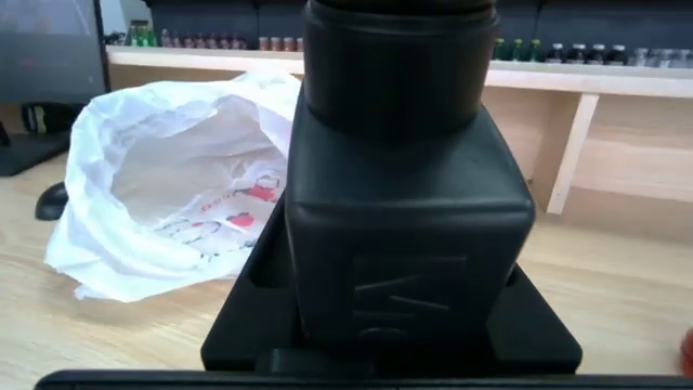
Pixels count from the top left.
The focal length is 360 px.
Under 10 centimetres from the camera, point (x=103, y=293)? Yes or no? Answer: No.
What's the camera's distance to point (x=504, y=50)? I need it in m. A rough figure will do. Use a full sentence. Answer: The camera is separated from point (x=504, y=50) by 1.62 metres.
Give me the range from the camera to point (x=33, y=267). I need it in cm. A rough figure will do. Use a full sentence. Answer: The range from the camera to point (x=33, y=267) is 37 centimetres.
